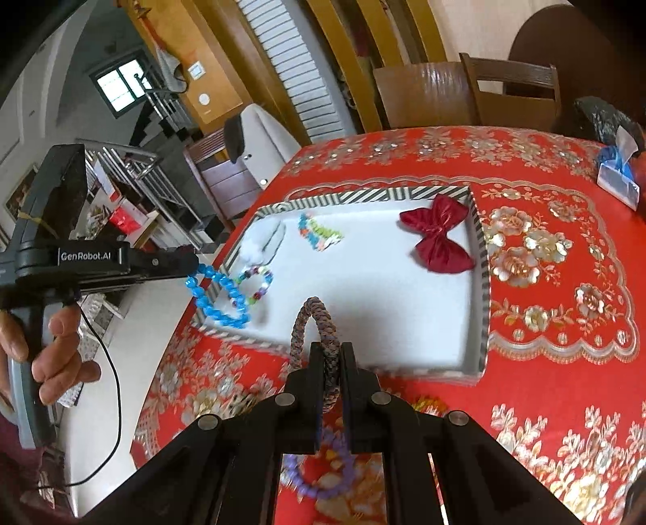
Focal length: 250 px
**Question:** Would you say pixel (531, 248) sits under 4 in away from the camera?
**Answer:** no

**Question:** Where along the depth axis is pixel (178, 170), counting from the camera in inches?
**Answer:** 86.1

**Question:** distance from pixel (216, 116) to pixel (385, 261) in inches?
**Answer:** 47.1

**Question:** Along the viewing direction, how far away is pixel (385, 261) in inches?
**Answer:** 10.9

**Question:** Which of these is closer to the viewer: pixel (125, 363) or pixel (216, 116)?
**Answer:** pixel (216, 116)

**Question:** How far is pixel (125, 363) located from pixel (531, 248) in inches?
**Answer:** 104.0

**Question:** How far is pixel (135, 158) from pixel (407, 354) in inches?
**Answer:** 94.2

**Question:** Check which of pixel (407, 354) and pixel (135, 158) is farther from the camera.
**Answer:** pixel (135, 158)

